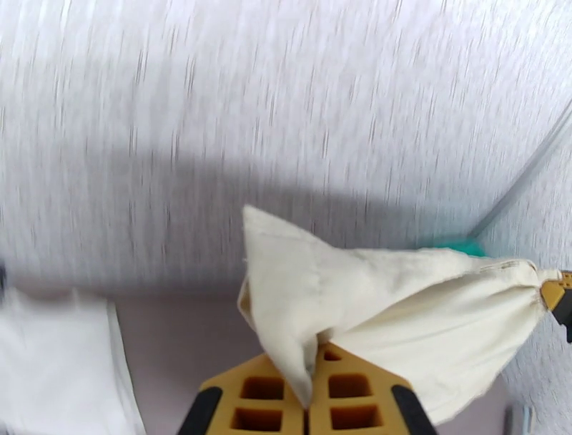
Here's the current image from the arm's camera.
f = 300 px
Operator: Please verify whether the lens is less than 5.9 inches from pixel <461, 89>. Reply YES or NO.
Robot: NO
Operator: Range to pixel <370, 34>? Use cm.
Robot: around 27.7 centimeters
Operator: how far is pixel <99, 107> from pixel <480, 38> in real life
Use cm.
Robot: around 48.8 centimeters
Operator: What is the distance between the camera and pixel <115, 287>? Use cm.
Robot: around 43.8 centimeters
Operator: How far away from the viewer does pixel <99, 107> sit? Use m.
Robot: around 0.239 meters
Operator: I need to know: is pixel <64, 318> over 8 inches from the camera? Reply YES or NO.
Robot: YES
